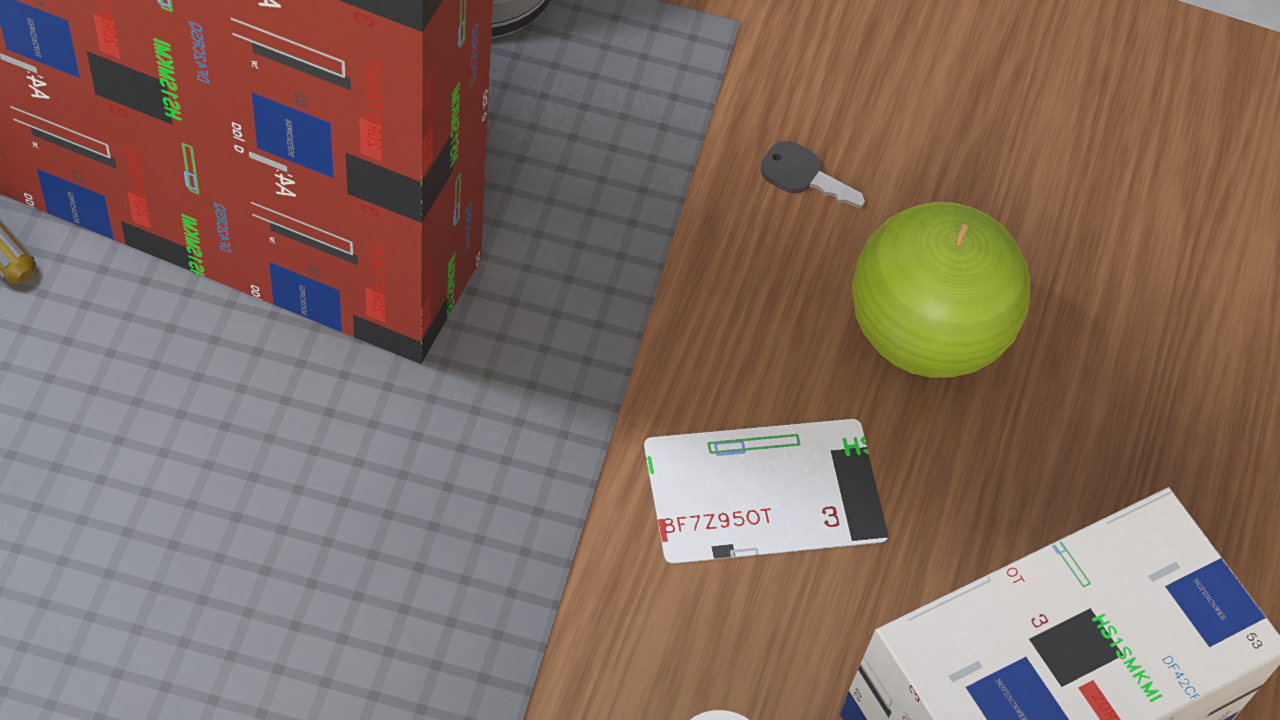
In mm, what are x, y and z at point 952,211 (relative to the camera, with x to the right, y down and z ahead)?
(120, -57, 798)

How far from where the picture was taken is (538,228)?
84.9 centimetres

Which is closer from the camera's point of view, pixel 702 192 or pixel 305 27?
pixel 305 27

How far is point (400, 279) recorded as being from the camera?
2.509 feet

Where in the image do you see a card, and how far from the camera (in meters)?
(764,491), 0.793 meters

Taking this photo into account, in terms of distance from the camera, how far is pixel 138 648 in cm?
73.5

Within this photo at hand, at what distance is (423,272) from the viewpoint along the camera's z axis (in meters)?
0.76

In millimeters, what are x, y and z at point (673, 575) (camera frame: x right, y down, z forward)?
(12, 80, 771)

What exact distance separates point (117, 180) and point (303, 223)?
82 millimetres

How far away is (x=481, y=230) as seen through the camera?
0.82 metres

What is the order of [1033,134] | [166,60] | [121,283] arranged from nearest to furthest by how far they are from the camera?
[166,60] → [121,283] → [1033,134]

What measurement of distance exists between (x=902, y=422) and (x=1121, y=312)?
4.37 inches

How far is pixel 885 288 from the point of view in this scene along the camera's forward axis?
789 millimetres

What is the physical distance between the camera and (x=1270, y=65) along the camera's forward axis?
3.067 feet

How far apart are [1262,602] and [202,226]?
426 mm

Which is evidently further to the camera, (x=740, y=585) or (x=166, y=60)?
(x=740, y=585)

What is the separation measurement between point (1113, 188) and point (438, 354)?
299 millimetres

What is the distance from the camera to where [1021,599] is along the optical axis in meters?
0.70
